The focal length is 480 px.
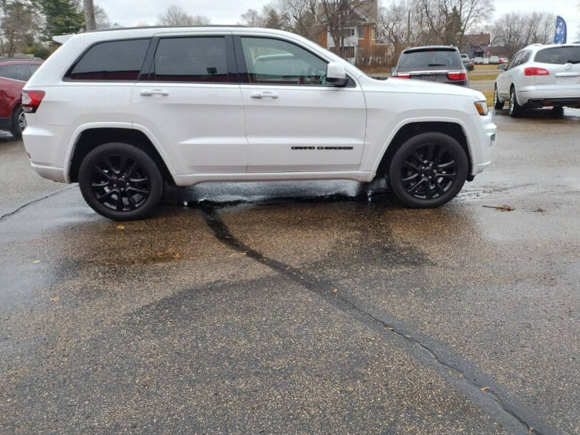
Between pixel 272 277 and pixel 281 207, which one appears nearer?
pixel 272 277

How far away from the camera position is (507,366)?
2.58 metres

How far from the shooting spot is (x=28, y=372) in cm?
265

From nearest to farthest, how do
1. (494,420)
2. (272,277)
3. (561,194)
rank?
(494,420), (272,277), (561,194)

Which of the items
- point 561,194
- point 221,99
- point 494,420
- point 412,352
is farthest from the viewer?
point 561,194

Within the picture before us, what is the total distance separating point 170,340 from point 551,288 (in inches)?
106

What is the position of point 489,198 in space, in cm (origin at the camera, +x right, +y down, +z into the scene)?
(241, -23, 577)

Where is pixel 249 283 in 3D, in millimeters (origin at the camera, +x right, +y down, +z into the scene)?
(-311, 501, 3656)

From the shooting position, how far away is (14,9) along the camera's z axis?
1974 inches

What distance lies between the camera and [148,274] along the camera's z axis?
389cm

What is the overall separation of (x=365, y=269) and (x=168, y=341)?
1.66 metres

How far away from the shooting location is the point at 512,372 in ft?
8.30

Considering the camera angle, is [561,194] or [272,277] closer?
[272,277]

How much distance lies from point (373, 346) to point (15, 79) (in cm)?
1156

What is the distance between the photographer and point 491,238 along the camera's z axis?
14.6 ft

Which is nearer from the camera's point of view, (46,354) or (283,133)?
(46,354)

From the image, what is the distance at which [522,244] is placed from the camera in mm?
4309

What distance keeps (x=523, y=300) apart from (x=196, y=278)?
7.82ft

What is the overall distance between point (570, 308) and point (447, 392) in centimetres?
135

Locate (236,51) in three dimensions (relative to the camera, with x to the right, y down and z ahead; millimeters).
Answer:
(-550, -1693, 4906)

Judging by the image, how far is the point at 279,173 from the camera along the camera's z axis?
5100 millimetres

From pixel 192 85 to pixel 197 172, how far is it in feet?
2.84

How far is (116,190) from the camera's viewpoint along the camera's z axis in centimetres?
508
